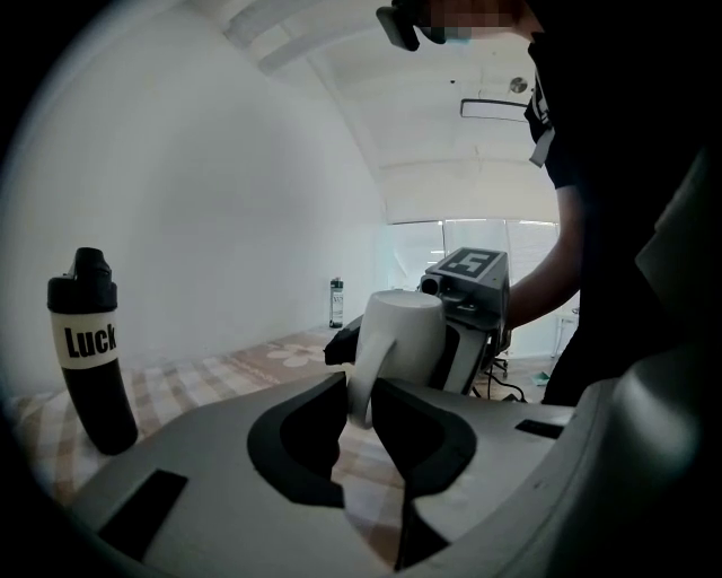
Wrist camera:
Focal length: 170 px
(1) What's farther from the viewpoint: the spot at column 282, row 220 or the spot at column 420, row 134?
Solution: The spot at column 420, row 134 is more distant.
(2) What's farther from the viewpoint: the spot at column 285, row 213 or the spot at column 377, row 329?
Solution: The spot at column 285, row 213 is more distant.
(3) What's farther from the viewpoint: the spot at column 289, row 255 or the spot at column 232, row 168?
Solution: The spot at column 289, row 255 is more distant.
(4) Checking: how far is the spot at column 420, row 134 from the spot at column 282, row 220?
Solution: I'd say 110.8in.
